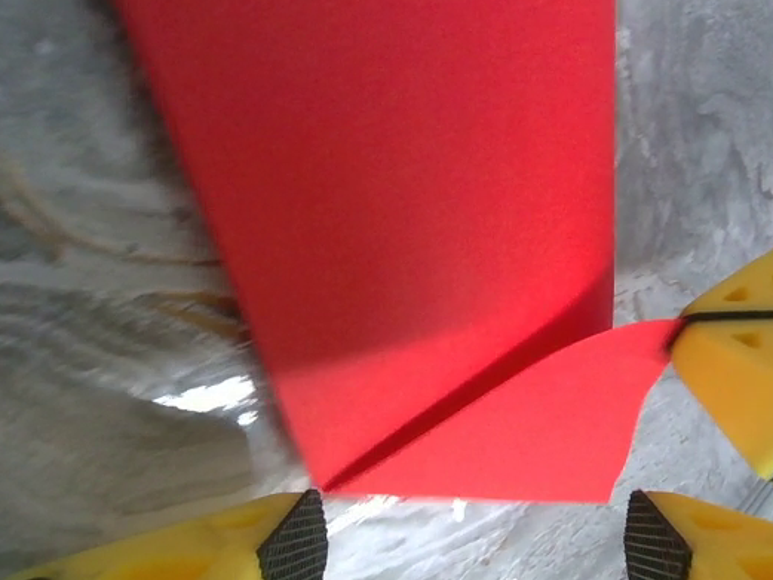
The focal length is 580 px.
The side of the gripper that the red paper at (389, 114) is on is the left.
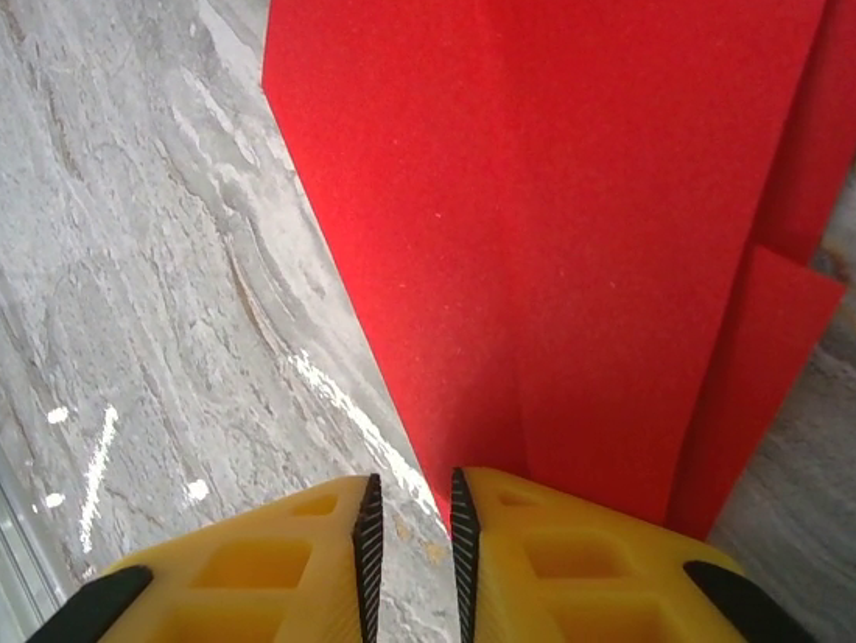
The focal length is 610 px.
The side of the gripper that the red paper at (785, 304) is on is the right.
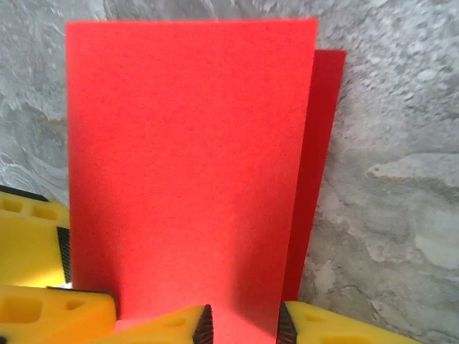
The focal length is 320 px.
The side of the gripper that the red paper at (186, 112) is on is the left.
